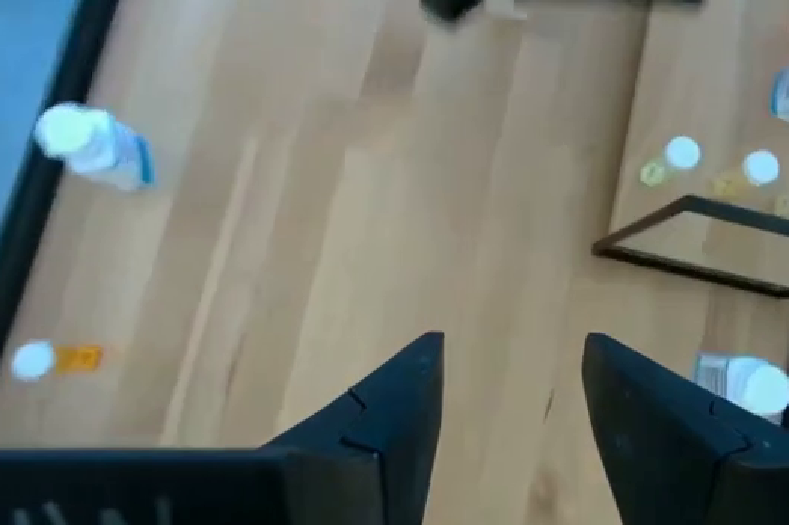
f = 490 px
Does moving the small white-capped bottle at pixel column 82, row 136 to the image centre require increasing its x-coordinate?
yes
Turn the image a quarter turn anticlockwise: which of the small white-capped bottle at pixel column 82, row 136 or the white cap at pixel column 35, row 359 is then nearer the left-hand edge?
the small white-capped bottle
